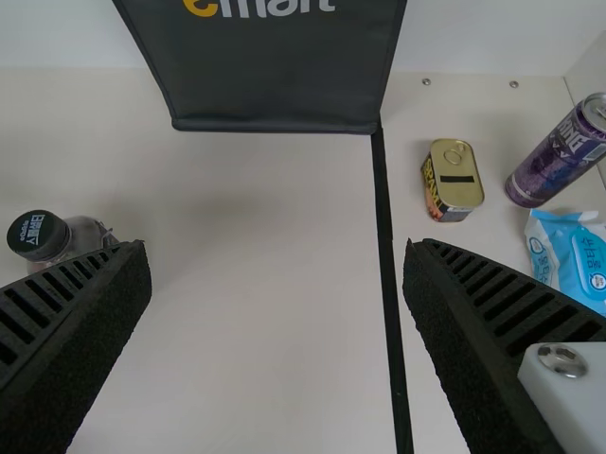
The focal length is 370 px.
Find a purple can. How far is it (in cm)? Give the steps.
Position in the image: (573, 148)
Edge pixels: (547, 136), (585, 172)
Apparent size = sqrt((585 - 547)**2 + (172 - 136)**2) = 52 px
Real size ~ 5.6 cm
Depth = focal length * real size / apparent size = 370 * 5.6 / 52 = 39.8 cm
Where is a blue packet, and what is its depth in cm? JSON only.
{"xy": [566, 245], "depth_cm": 41.4}
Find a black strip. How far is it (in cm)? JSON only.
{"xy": [380, 165], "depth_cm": 51.8}
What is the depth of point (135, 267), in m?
0.105
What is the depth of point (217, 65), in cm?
44.1
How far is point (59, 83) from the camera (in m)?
0.576
